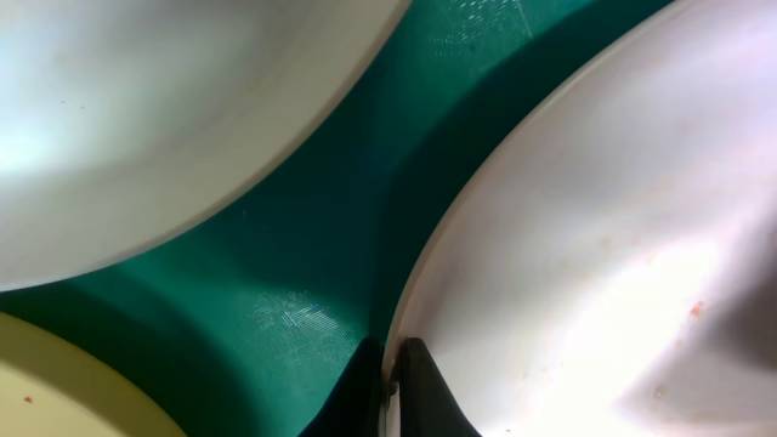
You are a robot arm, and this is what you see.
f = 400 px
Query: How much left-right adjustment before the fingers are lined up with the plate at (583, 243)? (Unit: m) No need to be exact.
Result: I'd say 0.05 m right.
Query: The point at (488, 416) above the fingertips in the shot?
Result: No.
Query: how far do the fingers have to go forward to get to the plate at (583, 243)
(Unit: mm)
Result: Approximately 8 mm.
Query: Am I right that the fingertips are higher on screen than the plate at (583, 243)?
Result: No.
